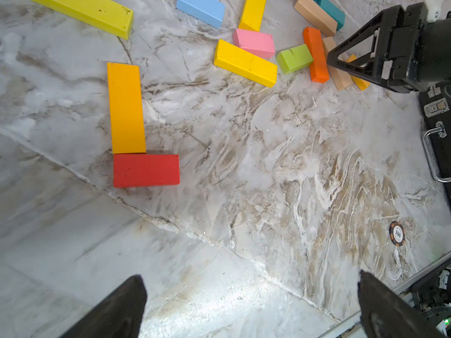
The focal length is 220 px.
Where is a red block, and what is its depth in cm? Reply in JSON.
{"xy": [138, 169], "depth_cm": 21.4}
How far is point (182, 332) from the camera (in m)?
0.215
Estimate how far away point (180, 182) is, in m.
0.243
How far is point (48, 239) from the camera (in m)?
0.186
